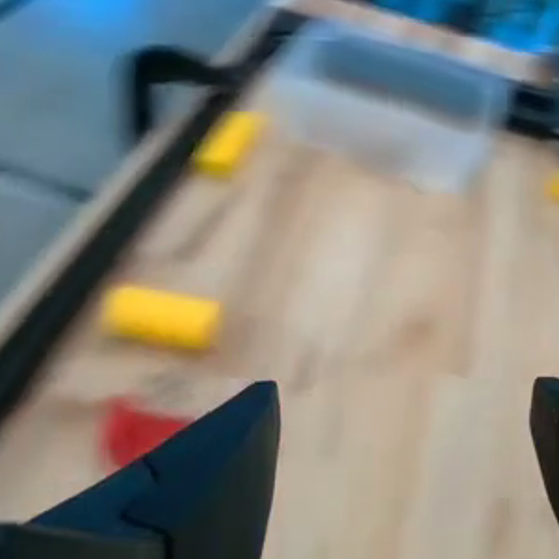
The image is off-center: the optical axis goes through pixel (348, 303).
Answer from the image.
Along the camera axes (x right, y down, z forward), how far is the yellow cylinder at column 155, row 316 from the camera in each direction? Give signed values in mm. (-116, 8, 359)
